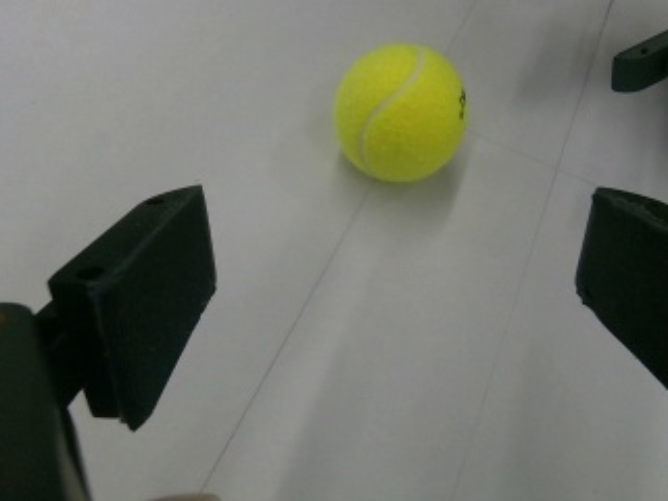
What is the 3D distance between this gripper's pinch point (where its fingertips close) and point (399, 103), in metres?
0.109

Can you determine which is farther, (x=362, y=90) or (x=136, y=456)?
(x=362, y=90)

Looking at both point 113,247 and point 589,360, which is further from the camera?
point 589,360

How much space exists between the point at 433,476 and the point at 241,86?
0.761ft

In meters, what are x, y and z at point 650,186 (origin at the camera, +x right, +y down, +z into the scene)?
(0.191, -0.039, 0.259)

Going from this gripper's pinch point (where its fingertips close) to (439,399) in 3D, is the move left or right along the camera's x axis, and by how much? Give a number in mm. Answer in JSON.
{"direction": "right", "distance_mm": 34}

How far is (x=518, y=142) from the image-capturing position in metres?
0.269

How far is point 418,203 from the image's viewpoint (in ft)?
0.801

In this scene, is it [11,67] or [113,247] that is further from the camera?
[11,67]

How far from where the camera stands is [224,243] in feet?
0.742

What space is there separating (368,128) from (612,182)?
162 mm

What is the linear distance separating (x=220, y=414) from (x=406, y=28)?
270mm

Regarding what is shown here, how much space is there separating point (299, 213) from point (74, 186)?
113 millimetres

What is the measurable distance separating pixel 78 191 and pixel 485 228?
21.0 cm

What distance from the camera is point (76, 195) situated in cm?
23.4

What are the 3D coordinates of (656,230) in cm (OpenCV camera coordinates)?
(5.6, -0.3, 7.4)

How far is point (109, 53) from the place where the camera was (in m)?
0.279

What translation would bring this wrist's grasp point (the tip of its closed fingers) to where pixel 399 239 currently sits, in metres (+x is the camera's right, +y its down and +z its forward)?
(0.022, -0.001, 0.126)

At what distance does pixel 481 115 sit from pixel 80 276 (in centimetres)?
26.0

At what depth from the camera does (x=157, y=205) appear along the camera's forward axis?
0.297 ft

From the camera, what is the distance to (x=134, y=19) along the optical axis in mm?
294

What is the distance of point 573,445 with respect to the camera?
0.191m

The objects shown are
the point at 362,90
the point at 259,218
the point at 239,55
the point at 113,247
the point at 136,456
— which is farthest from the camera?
the point at 239,55

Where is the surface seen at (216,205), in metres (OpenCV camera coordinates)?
(-0.059, -0.023, 0.236)

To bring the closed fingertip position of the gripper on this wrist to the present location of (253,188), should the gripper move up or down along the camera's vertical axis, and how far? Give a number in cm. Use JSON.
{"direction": "up", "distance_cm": 2.8}

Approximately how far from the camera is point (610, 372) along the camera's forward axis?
0.677ft

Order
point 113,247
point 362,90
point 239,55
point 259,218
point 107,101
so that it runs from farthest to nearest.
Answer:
point 239,55
point 107,101
point 259,218
point 362,90
point 113,247
